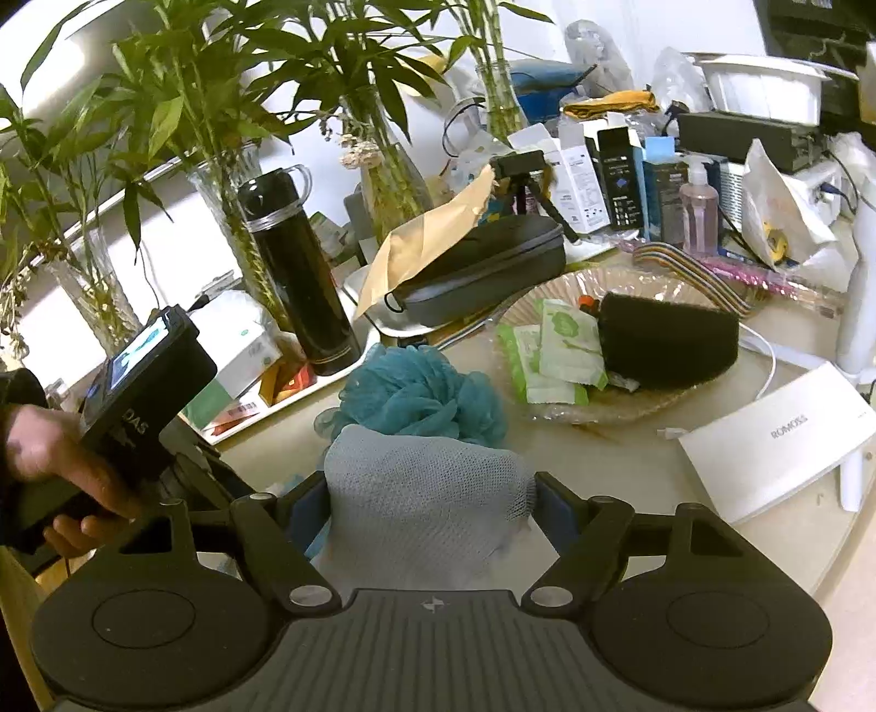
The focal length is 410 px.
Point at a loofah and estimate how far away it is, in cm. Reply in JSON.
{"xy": [416, 395], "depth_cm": 25.9}
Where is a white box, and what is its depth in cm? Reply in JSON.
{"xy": [778, 438], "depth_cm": 20.1}
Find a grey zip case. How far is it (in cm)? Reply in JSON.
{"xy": [482, 269], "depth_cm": 42.4}
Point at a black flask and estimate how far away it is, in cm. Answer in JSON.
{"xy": [299, 274], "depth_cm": 41.0}
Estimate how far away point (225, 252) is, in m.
0.958
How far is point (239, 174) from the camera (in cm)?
43.8
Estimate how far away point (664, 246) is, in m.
0.376
